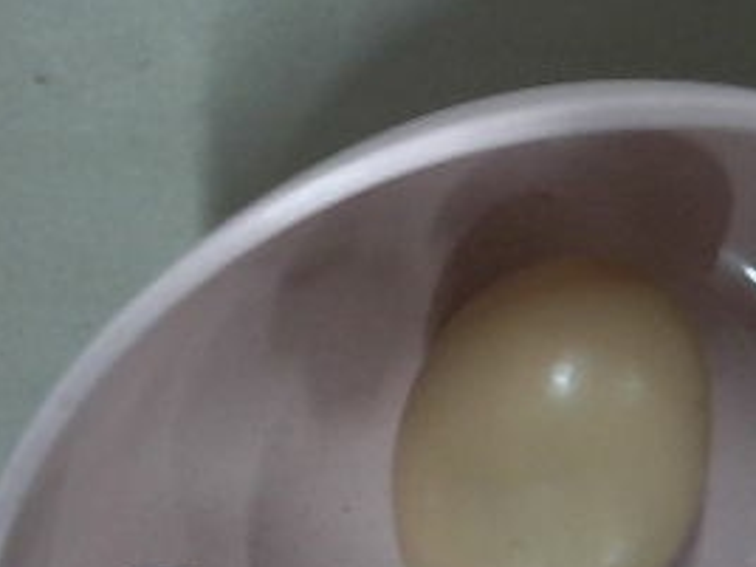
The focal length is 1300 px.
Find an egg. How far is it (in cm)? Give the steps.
Pixel: (551, 441)
Endpoints: (393, 456), (706, 456)
Apparent span = 706 - 393 = 313 px
Physical span ≈ 4.3 cm
Distance from the camera = focal length · physical span / apparent span = 1300 · 4.3 / 313 = 17.9 cm
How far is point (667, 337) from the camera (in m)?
0.178
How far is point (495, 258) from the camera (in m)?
0.193
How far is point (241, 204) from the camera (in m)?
0.199
